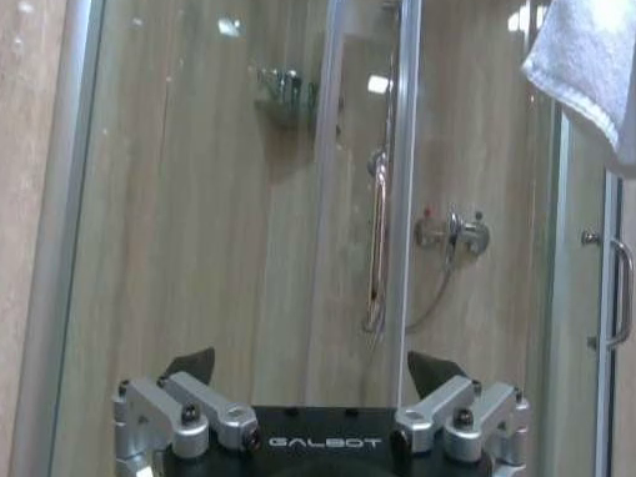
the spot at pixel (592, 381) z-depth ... 737 mm
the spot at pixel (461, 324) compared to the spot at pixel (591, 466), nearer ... the spot at pixel (591, 466)
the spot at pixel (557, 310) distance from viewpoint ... 1070 mm
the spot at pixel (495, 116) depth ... 1162 mm
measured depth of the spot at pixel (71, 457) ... 532 mm
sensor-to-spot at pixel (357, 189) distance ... 462 mm
